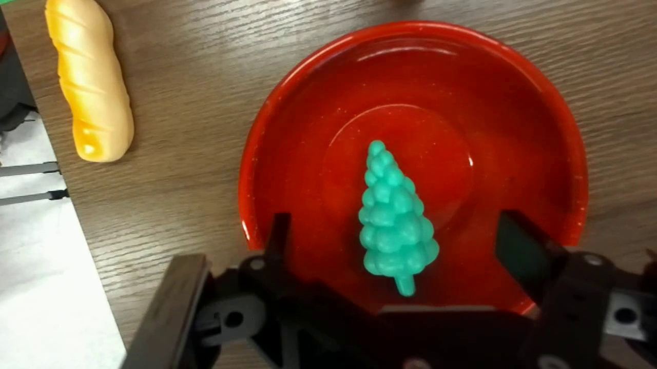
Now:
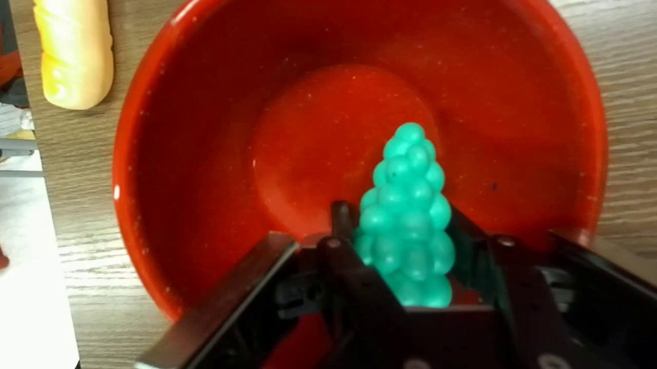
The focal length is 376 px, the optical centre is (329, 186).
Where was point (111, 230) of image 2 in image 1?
[149, 258]
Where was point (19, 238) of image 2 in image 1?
out of view
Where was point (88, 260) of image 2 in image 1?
[130, 286]
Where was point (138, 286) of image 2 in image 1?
hidden
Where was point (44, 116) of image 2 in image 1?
[72, 168]
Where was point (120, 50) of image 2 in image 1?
[137, 105]
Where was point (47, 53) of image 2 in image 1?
[78, 119]
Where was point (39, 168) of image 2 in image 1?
[6, 191]
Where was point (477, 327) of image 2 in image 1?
on the gripper
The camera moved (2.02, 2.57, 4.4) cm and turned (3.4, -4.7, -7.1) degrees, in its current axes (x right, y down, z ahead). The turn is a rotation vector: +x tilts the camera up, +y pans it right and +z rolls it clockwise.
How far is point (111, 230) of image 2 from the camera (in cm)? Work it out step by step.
Match in image 1: (149, 258)
Lens distortion: small
With the camera's turn undone = (149, 258) rotated by (-3.4, 4.7, 7.1) degrees = (175, 258)
Shift in x = 175 - 111 = 64 px
Pixels from centre = 175 - 329 = -154 px
Depth = (focal length * move right - pixels from centre * move ahead) / shift = (376 * 2.02 - (-154) * 4.4) / 64 = (759.52 - (-677.6)) / 64 = 1437.12 / 64 = 22.5 cm
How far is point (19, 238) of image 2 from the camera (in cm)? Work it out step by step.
Match in image 1: out of view, so can't triangulate
Depth: about 117.6 cm
